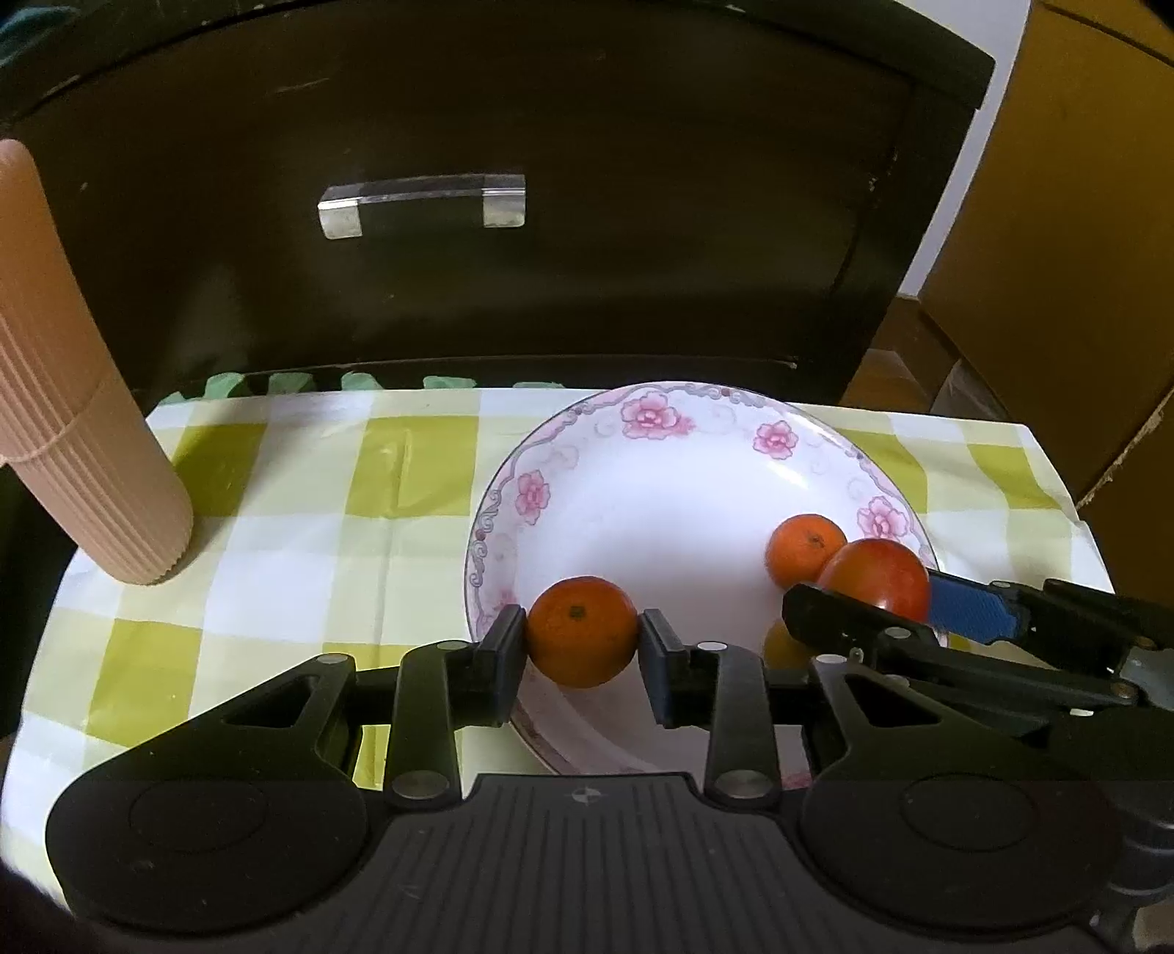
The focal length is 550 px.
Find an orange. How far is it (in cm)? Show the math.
Location: (580, 627)
Edge pixels: (581, 577), (581, 687)
Span in the image = 687 − 577 = 110 px
Real span ≈ 3.0 cm
Depth = focal length × real span / span in the image = 550 × 3.0 / 110 = 15.0 cm
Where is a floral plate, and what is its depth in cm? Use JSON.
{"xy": [662, 488], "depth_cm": 23.4}
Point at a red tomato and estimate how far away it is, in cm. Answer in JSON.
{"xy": [882, 574], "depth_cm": 15.2}
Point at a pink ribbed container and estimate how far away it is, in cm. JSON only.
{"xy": [119, 468], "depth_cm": 14.8}
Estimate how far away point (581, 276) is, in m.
0.265
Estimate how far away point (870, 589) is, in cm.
15.1
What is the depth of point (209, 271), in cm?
21.7
